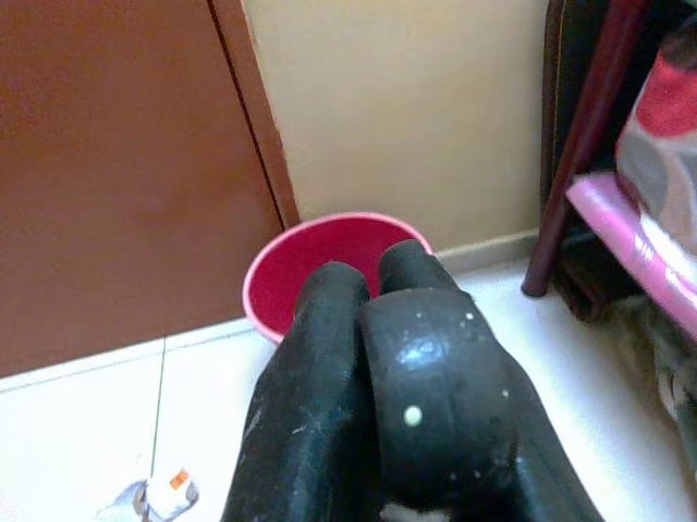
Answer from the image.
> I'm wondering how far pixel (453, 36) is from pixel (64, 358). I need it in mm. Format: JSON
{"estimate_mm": 1007}
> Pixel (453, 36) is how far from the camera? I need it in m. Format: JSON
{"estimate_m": 0.621}
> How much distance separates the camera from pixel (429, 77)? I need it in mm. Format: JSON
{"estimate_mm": 660}
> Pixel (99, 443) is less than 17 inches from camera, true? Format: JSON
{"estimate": false}
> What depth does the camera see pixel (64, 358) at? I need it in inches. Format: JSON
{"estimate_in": 38.3}
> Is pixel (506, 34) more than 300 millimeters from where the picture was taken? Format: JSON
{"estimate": true}
